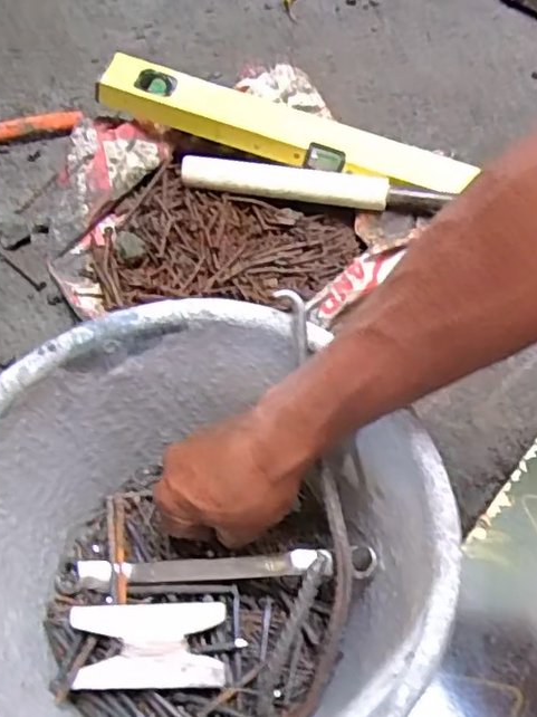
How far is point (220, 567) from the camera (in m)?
0.462
